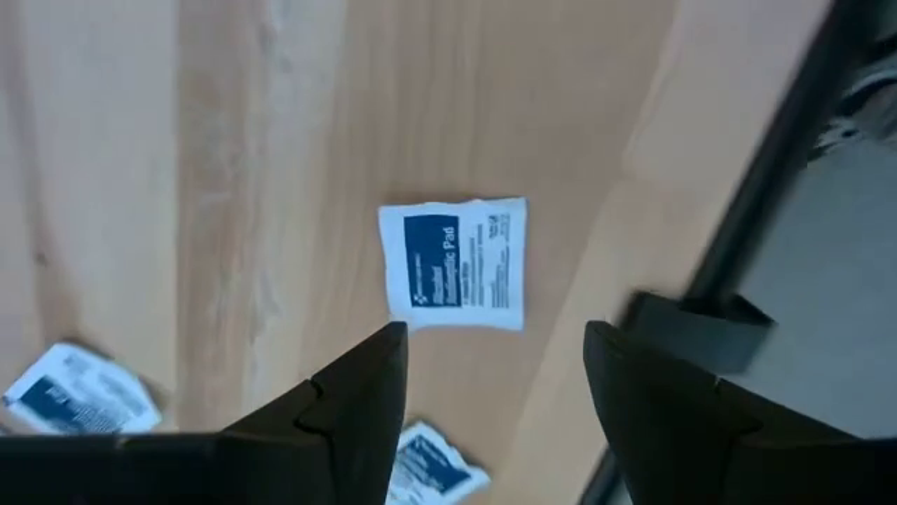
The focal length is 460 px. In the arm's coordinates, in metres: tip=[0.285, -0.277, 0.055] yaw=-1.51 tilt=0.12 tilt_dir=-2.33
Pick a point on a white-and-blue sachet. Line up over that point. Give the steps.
White-and-blue sachet: pixel (454, 263)
Going straight down, the gripper lands at: (470, 250)
Gap right in the image: about -0.005 m
Gap up in the image: about -0.005 m
Image right, in the arm's axes = (cos(yaw), sin(yaw)) = (cos(-1.51), sin(-1.51)) = (0.061, -0.998)
Image up, in the arm's axes = (-sin(yaw), cos(yaw)) = (0.998, 0.061)
Move = gap right * image right + gap up * image up = -0.005 * (0.061, -0.998) + (-0.005) * (0.998, 0.061) = (-0.005, 0.005) m
New position = tip + move = (0.285, -0.277) + (-0.005, 0.005) = (0.280, -0.272) m
Length of the move = sqrt((-0.005)^2 + 0.005^2) = 0.007 m
Lined up before moving (within 0.02 m)? 0.007 < 0.02, so yes
